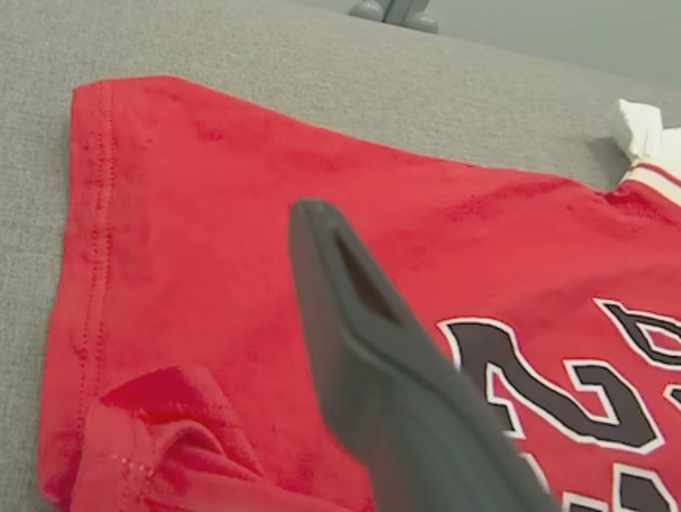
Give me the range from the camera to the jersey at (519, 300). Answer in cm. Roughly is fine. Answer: 33 centimeters
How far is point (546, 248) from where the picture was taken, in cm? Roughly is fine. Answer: 36 centimeters
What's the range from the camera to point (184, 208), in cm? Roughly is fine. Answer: 29 centimeters
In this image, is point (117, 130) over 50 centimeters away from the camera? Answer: no
